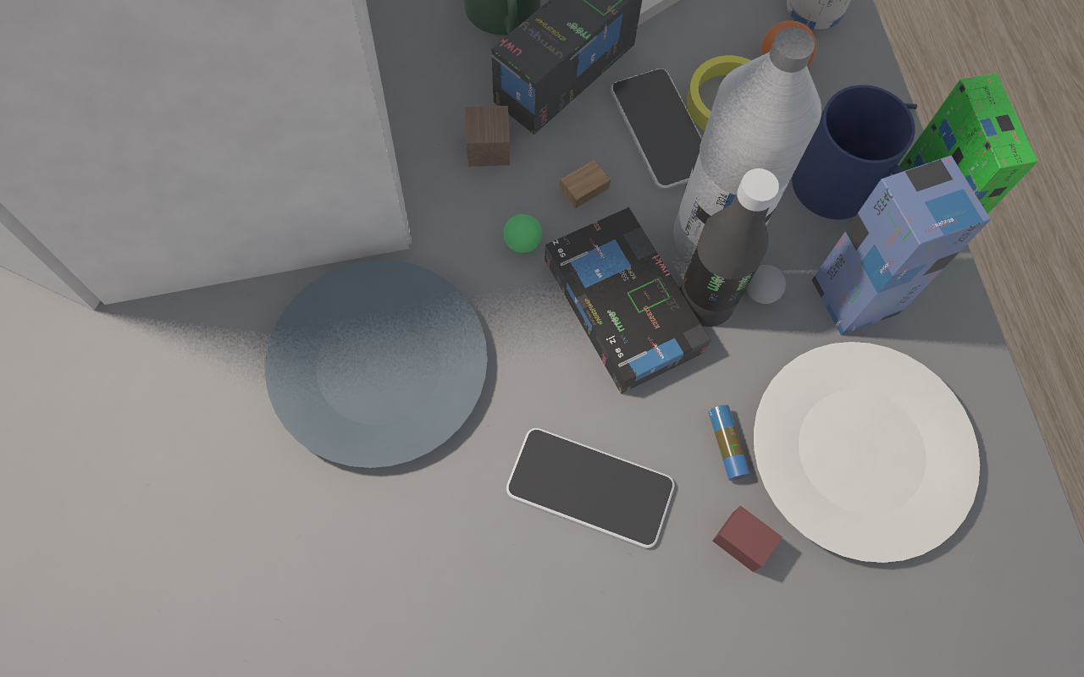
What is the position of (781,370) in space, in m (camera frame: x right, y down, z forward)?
(0.236, 0.031, 0.934)

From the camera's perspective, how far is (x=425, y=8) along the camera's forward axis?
3.618 ft

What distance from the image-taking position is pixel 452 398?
919 millimetres

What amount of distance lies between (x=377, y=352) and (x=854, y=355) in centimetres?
47.6

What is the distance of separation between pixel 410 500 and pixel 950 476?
51.5 centimetres

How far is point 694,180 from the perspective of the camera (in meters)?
0.89

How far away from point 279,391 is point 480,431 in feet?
0.65

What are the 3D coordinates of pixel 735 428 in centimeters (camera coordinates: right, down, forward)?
(18.6, 8.7, 91.0)

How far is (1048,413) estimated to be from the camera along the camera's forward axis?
1.74 metres

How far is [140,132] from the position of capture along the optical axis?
2.367 feet

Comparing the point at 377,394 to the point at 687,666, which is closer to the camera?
the point at 687,666

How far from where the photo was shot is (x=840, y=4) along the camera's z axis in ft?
3.49

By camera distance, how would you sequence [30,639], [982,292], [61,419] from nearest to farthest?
1. [30,639]
2. [61,419]
3. [982,292]

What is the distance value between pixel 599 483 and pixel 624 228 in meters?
0.26

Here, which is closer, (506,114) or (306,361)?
(306,361)

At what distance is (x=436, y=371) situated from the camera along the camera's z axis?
93.7 centimetres

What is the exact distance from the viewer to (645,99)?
41.52 inches
